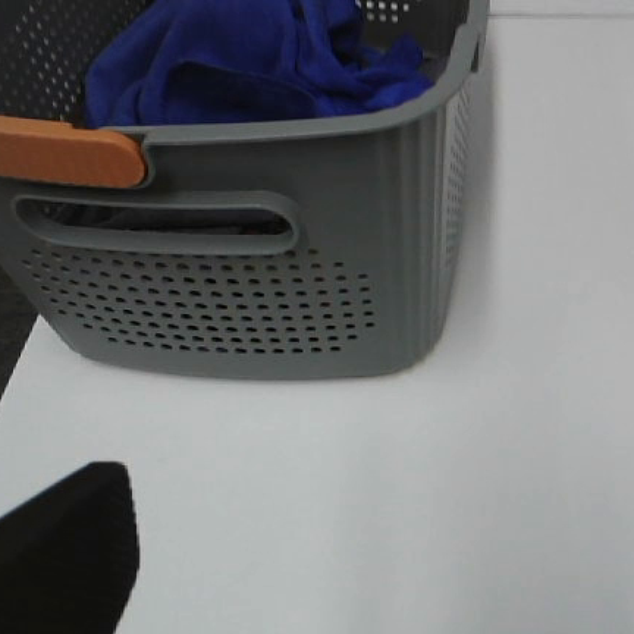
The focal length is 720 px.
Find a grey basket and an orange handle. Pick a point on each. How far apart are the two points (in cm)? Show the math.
Grey basket: pixel (251, 279), depth: about 34.4 cm
Orange handle: pixel (46, 153), depth: about 27.1 cm
Gap across the image: about 7.2 cm
Depth gap = 34.4 - 27.1 = 7.3 cm
Total distance = sqrt(gap across the image^2 + depth gap^2) = sqrt(7.2^2 + 7.3^2) = 10.3 cm
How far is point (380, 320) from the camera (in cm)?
37.5
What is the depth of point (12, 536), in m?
0.090
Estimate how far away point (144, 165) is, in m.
0.272
